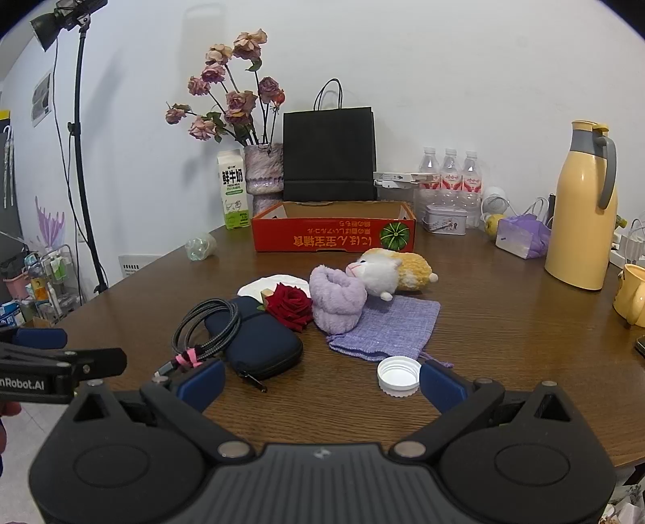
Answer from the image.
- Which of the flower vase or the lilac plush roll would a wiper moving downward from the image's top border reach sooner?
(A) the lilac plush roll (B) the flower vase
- (B)
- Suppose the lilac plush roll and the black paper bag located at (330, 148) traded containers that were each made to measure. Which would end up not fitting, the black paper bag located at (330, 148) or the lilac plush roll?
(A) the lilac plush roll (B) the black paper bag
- (B)
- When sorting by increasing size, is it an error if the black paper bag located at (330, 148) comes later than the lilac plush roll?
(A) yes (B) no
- (B)
